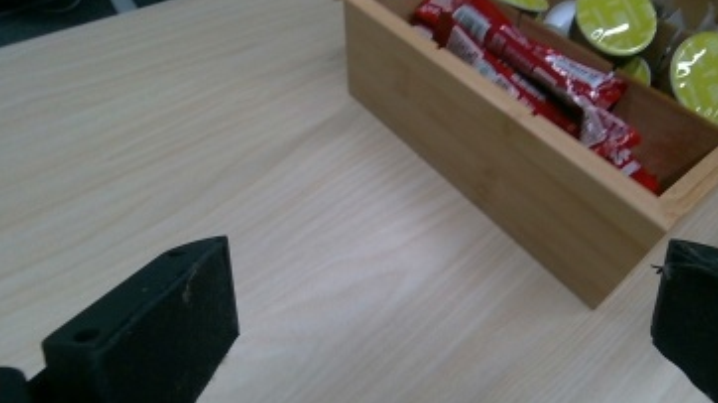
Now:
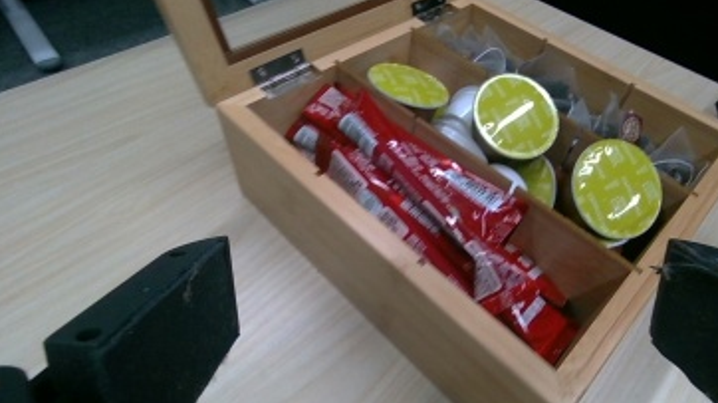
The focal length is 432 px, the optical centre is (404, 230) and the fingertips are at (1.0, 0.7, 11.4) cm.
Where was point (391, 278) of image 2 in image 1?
[503, 132]
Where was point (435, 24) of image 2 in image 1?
out of view
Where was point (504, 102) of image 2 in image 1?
[606, 2]
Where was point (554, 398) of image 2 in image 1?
[656, 215]
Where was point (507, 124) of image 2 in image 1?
[607, 22]
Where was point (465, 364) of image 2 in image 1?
[566, 208]
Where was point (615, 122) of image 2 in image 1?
[713, 30]
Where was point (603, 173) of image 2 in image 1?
[702, 62]
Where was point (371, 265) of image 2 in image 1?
[484, 122]
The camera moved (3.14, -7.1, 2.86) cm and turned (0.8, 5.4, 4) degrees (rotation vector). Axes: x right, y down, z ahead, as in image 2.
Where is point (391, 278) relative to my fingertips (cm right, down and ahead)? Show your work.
Same point in image 1: (503, 132)
Lens distortion: small
Without the rotation = (503, 132) rotated by (-0.8, -5.4, -4) degrees = (454, 135)
Disparity in y = 135 - 278 = -143 px
Pixels from centre = 135 - 230 = -95 px
Depth = (focal length · move down - pixels from centre · move ahead) / disparity = (432 · (-7.1) - (-95) · 2.86) / (-143) = (-3067.2 - (-271.7)) / (-143) = -2795.5 / (-143) = 19.5 cm
Right of the camera = (x - centre x) · depth / focal length = (391 - 404) · 19.5 / 432 = -0.6 cm
Down from the camera = (y - centre y) · depth / focal length = (278 - 230) · 19.5 / 432 = 2.2 cm
From the fingertips = (right, down, depth) - fingertips = (-0.6, 2.2, 19.5) - (1.0, 0.7, 11.4) = (-1.6, 1.5, 8.1) cm
Between the fingers? no
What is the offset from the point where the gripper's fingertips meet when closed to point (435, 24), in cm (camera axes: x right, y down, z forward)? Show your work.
Same point in image 1: out of view, so can't triangulate
Depth ≈ 32.1 cm
Right of the camera = (x - centre x) · depth / focal length = (435 - 404) · 32.1 / 432 = 2.3 cm
Down from the camera = (y - centre y) · depth / focal length = (24 - 230) · 32.1 / 432 = -15.3 cm
From the fingertips = (right, down, depth) - fingertips = (2.3, -15.3, 32.1) - (1.0, 0.7, 11.4) = (1.3, -16.0, 20.7) cm
Between the fingers? no
